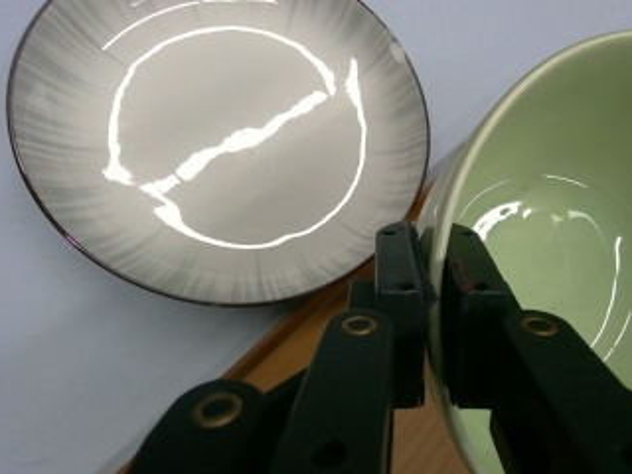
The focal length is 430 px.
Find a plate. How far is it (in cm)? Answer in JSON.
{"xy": [220, 119], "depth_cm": 21.7}
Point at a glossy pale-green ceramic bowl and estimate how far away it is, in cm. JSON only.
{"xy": [617, 182], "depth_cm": 16.6}
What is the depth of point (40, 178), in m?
0.168
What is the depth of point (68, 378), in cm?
17.8
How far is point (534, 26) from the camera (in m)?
0.309
